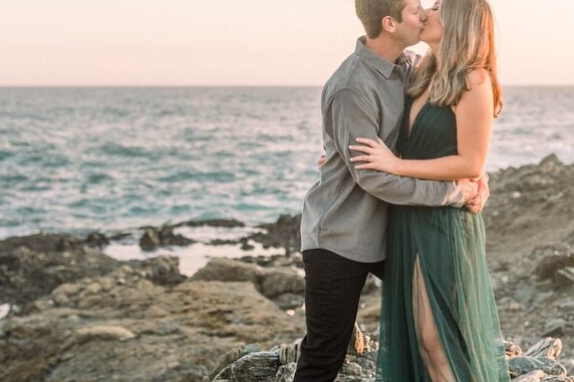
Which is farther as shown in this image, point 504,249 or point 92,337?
point 504,249

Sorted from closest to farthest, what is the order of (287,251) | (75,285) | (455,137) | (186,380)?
(455,137) → (186,380) → (75,285) → (287,251)

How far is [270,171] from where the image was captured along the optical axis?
35.1 m

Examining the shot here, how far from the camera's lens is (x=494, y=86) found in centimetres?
416

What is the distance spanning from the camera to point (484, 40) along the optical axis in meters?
4.05

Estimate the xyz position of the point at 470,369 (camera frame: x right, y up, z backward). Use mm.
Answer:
(942, -917, -4291)

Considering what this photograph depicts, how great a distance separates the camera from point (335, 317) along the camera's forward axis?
430 centimetres

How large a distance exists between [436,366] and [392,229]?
29.4 inches

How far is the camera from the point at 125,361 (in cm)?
1022

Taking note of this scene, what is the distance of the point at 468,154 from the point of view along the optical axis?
4.06 metres

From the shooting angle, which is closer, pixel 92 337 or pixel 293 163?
pixel 92 337

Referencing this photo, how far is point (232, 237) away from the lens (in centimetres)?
2174

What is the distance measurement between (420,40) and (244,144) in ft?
146

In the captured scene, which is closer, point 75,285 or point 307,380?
point 307,380

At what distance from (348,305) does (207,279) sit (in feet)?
34.9

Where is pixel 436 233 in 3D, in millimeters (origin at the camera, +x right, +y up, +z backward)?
(761, -213, -4223)

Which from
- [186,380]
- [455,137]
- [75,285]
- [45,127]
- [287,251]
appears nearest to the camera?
[455,137]

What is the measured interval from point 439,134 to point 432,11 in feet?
2.08

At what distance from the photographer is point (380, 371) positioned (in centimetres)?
481

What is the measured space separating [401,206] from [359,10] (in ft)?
3.38

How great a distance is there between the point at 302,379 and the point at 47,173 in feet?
103

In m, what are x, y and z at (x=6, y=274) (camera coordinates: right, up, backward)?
(-5.61, -1.66, -16.42)

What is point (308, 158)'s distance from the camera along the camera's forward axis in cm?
4043
